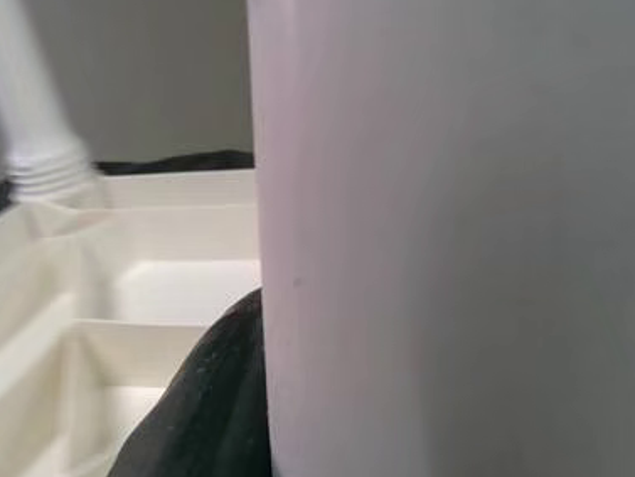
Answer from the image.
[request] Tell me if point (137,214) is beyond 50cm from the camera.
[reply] No.
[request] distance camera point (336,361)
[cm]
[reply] I'd say 5.4cm.
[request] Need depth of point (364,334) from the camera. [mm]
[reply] Maybe 53mm.
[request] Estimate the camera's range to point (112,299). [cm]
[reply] 36.7cm, roughly.
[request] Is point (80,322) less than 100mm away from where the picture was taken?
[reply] No.
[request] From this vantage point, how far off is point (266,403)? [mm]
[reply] I'd estimate 66mm.
